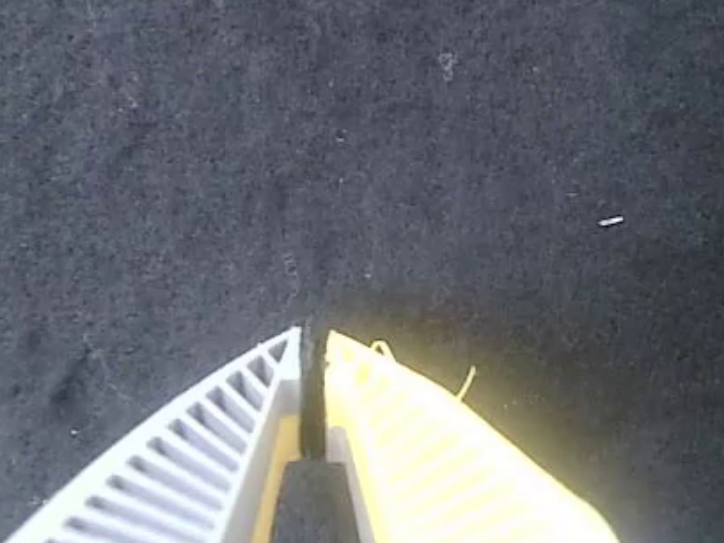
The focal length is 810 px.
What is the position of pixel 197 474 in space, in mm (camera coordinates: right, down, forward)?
(-20, 24, 100)

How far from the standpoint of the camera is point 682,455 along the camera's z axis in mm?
154

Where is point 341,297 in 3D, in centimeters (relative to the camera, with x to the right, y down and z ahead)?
(-0.4, 0.5, 16.5)

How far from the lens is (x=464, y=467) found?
0.098 metres

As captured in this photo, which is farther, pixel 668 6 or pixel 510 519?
pixel 668 6

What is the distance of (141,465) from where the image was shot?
3.99 inches

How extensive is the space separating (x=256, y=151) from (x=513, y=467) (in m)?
0.097

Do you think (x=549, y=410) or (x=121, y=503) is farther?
(x=549, y=410)

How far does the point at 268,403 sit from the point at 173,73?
0.298ft

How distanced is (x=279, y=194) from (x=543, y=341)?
0.202ft

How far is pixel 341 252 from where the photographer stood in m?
0.166

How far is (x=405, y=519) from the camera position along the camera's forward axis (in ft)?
0.305

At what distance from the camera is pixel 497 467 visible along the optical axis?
97mm

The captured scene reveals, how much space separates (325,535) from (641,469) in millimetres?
62

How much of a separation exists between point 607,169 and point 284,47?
7.3 cm

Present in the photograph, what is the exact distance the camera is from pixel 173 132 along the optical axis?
0.567ft

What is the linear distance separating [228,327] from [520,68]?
0.081 metres

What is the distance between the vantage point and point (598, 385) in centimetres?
15.7

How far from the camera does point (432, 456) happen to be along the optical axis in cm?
10.1

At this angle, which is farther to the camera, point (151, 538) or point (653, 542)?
point (653, 542)

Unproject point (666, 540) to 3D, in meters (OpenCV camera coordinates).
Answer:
(0.056, 0.050, 0.153)
